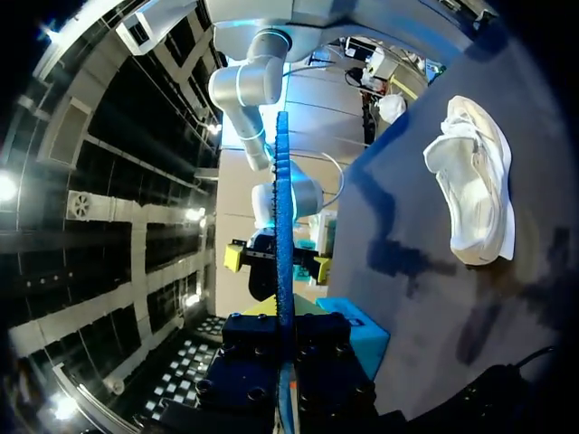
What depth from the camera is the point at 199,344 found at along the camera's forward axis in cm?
563.5

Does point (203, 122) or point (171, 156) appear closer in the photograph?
point (171, 156)

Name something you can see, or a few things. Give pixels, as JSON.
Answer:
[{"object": "insole", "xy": [282, 226]}]

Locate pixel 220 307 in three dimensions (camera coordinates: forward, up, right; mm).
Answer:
(2540, -1297, -1014)

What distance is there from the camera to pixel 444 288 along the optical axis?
25.9 centimetres

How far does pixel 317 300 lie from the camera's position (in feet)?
2.309

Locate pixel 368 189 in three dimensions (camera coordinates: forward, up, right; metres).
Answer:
(0.698, 0.126, 0.318)

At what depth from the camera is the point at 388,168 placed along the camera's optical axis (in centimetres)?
54.6

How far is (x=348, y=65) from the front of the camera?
6.312 ft

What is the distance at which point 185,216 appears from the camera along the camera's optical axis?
626.7 centimetres

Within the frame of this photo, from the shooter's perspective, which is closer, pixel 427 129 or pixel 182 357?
pixel 427 129

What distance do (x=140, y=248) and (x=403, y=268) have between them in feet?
19.451

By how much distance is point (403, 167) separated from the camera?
458 mm

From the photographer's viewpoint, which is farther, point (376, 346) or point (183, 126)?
point (183, 126)

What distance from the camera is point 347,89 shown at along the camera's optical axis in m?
2.195

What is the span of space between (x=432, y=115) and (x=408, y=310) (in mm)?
475

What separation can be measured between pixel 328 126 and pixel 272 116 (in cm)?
82.1

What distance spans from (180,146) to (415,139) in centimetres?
657.1
